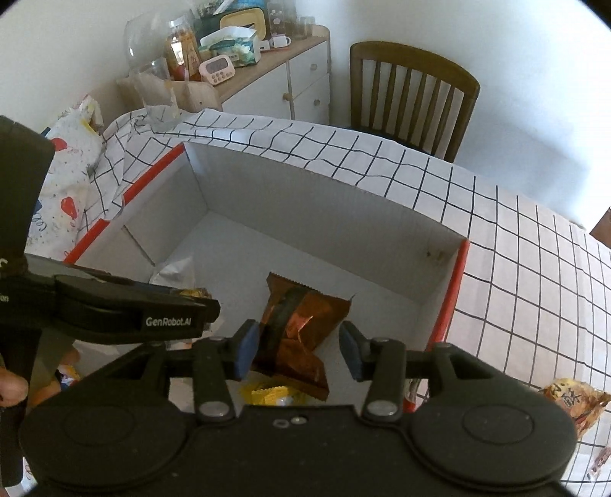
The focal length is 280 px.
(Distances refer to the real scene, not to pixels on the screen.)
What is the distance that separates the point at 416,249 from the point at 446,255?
0.025 meters

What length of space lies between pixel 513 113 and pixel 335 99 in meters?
0.663

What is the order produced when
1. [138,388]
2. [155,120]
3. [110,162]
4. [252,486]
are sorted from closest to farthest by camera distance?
[252,486], [138,388], [110,162], [155,120]

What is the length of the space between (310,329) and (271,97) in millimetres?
632

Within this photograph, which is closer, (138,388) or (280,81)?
(138,388)

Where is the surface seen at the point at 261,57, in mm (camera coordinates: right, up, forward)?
(-100, 537, 614)

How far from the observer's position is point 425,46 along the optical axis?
64.9 centimetres

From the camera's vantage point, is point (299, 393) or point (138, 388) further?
point (299, 393)

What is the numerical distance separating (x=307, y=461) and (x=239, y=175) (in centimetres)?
24.8

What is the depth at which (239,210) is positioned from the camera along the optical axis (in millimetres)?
298

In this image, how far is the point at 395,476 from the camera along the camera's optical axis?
0.037 metres

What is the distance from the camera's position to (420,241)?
19.5 centimetres

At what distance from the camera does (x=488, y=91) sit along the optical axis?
651 millimetres

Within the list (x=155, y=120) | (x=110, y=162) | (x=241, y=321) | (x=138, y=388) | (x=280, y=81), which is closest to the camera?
(x=138, y=388)

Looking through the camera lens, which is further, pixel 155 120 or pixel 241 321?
pixel 155 120

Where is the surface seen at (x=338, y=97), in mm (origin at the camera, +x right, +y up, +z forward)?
(147, 612, 946)

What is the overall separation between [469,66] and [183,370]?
1.021 m

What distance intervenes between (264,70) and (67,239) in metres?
0.550

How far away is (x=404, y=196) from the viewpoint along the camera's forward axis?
0.328 meters

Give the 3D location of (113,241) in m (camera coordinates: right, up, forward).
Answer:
(-0.172, 0.017, 0.225)

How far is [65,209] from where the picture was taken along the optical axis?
30.8 centimetres

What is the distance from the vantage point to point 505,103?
64.6cm

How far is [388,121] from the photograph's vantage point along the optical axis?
2.990 feet
